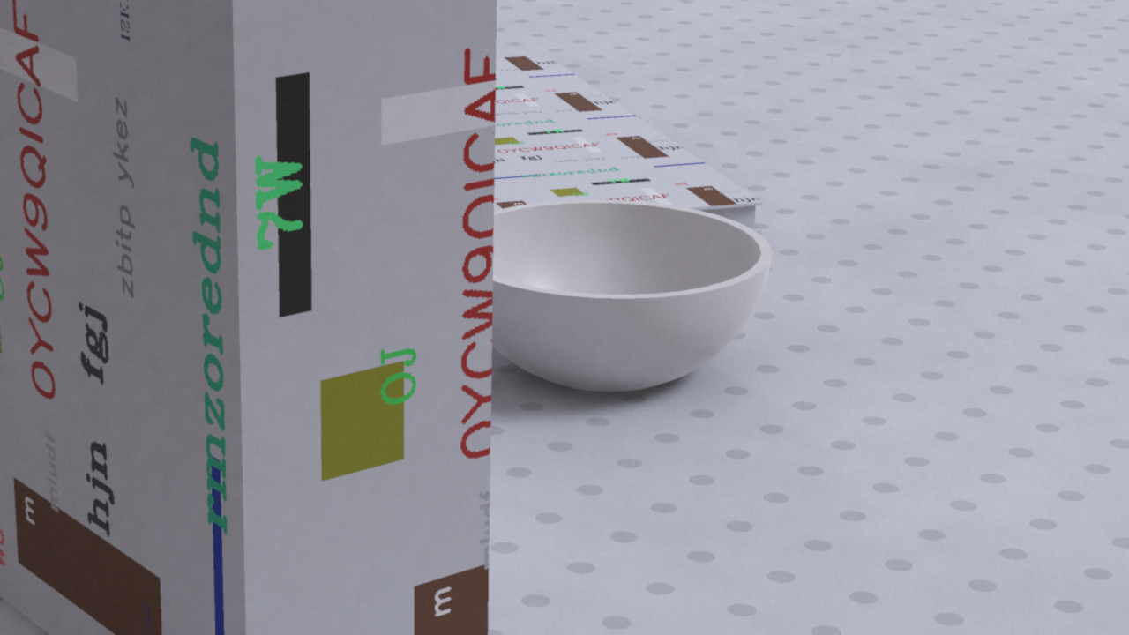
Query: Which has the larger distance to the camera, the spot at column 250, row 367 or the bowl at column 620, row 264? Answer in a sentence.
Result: As for the spot at column 250, row 367 and the bowl at column 620, row 264, the farther away is the bowl at column 620, row 264.
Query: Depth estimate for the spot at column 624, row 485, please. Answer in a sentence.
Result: The image puts the spot at column 624, row 485 at a depth of 594 mm.
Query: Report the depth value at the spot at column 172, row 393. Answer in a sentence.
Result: The spot at column 172, row 393 appears at a camera distance of 449 mm.
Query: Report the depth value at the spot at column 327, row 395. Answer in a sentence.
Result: The camera's distance to the spot at column 327, row 395 comes out to 441 mm.
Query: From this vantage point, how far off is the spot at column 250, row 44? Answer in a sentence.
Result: As far as I can tell, the spot at column 250, row 44 is 411 mm from the camera.
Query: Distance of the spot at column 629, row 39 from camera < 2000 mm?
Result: yes
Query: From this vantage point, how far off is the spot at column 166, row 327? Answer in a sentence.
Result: The spot at column 166, row 327 lies at roughly 446 mm from the camera.
